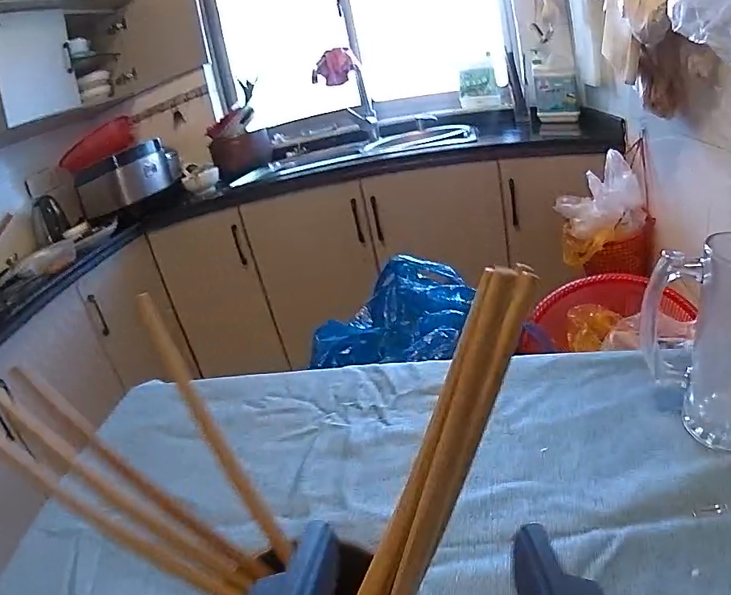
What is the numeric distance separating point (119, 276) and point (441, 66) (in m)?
1.336

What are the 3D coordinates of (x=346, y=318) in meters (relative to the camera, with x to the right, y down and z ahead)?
(-0.058, 0.065, 1.531)

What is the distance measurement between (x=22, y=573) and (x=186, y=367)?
4.542 ft

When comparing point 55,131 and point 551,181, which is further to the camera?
point 55,131

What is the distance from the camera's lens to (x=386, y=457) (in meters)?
0.374

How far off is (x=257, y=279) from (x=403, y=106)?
2.853 feet

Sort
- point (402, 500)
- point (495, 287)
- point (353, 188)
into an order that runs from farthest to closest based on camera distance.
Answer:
1. point (353, 188)
2. point (402, 500)
3. point (495, 287)

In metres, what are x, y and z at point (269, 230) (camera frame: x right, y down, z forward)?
(-0.286, -0.206, 1.451)

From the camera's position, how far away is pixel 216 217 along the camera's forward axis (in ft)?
4.793

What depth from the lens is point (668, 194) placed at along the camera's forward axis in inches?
34.94

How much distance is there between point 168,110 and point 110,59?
0.399m

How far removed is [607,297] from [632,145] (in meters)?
0.545

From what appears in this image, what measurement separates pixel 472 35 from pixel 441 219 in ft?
2.884

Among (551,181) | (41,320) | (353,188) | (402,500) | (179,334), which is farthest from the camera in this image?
(179,334)

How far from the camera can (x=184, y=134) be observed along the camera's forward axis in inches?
75.21

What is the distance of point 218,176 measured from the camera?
1699 mm

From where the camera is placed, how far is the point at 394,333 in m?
0.837

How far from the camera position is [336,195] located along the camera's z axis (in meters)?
1.374

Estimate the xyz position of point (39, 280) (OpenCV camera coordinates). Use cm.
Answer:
(-89.8, -9.7, 115.2)

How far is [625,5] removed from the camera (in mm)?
633

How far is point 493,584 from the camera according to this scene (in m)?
0.249

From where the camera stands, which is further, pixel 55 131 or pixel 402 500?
pixel 55 131
